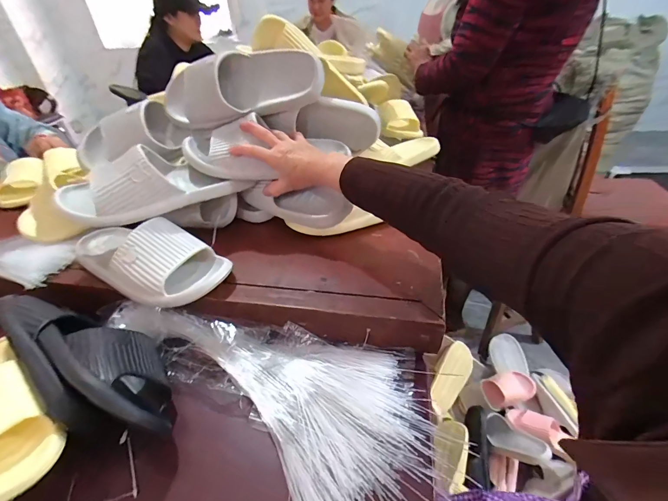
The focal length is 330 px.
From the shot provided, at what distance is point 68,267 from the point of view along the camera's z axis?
1.750ft

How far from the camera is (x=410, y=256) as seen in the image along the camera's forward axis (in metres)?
0.52

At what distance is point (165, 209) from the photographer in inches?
19.74

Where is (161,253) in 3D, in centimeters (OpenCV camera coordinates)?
(-24.6, 0.5, 47.1)

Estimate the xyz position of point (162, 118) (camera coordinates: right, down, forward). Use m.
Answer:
(-0.310, -0.237, 0.595)

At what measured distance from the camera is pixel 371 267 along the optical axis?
505 mm

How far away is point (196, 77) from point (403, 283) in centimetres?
48.6

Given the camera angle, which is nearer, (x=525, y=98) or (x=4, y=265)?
(x=4, y=265)

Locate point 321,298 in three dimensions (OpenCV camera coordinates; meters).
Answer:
(-0.017, 0.066, 0.455)

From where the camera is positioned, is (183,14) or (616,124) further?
(616,124)

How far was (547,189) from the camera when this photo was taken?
1391mm

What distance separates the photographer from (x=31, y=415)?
344 millimetres

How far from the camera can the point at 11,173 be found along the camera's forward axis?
0.76m

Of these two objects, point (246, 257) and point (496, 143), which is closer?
point (246, 257)

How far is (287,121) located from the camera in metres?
0.60

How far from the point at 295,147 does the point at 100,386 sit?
1.338 ft

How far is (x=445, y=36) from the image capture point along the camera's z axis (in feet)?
5.03

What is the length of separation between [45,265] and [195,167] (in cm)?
28.1

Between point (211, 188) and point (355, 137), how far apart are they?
29.6 cm

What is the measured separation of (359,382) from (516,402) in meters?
0.90

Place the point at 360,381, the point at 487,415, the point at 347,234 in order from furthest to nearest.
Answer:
the point at 487,415 → the point at 347,234 → the point at 360,381

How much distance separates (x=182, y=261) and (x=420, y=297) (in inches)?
13.30

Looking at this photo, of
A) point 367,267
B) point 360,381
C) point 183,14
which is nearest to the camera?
point 360,381
